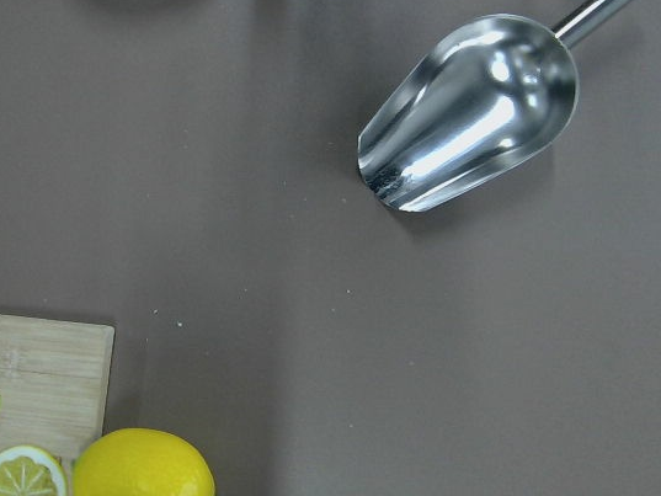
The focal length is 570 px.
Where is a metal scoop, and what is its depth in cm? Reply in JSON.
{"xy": [492, 95], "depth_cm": 38.1}
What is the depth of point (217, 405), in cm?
38.6
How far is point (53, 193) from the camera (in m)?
0.424
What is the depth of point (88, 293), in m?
0.408
